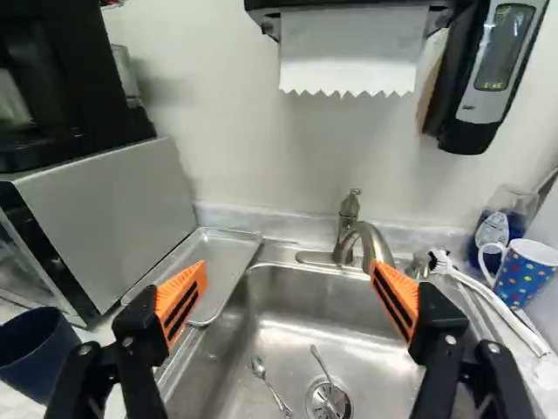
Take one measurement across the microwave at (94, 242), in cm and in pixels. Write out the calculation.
Actual size ≈ 30.0 cm
Endpoints: (74, 159), (110, 307)
Apparent size = √((110 − 74)² + (307 − 159)²) = 152 px
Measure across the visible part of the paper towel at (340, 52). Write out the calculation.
Actual size ≈ 19.4 cm
Endpoints: (280, 53), (419, 51)
Apparent size = √((419 − 280)² + (53 − 51)²) = 139 px
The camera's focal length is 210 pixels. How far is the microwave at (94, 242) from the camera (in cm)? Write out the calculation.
Distance = focal length × actual size ÷ apparent size = 210 × 30.0 ÷ 152 = 41.4 cm
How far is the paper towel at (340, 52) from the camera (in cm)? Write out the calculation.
Distance = focal length × actual size ÷ apparent size = 210 × 19.4 ÷ 139 = 29.3 cm
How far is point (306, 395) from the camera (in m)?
0.499
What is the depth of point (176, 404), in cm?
33.0
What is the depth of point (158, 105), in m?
0.590
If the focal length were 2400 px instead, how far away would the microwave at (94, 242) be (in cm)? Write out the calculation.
Distance = focal length × actual size ÷ apparent size = 2400 × 30.0 ÷ 152 = 473.7 cm
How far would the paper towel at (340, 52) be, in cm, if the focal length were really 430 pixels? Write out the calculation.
Distance = focal length × actual size ÷ apparent size = 430 × 19.4 ÷ 139 = 60.0 cm
